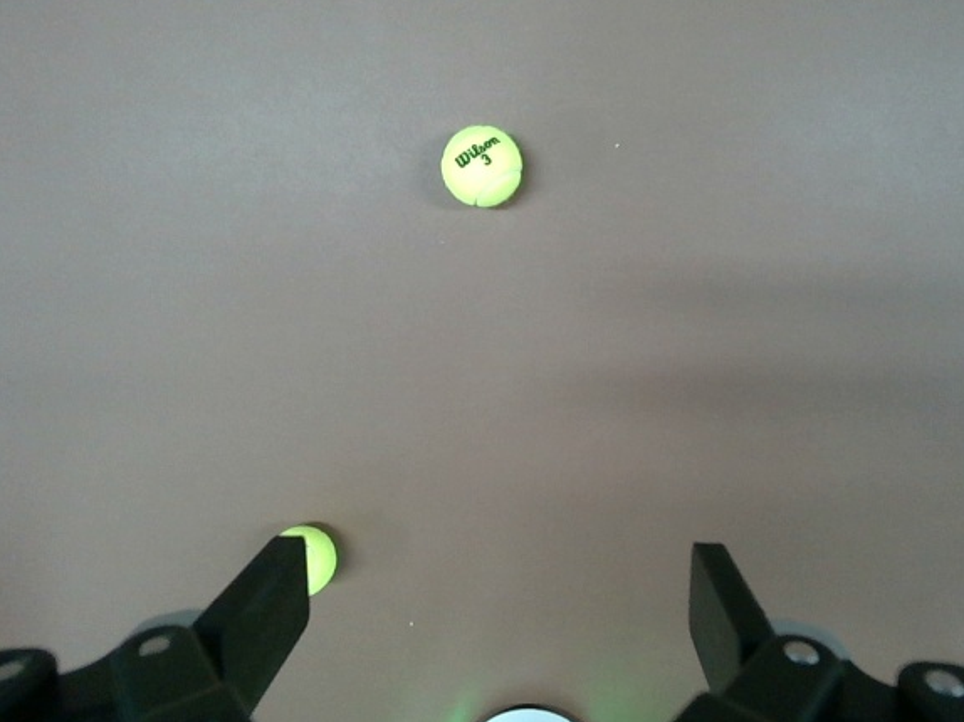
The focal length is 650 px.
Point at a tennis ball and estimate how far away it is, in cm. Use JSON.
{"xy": [481, 156], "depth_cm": 53.5}
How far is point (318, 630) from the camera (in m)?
0.69
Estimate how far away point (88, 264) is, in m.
0.61
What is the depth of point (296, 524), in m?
0.66
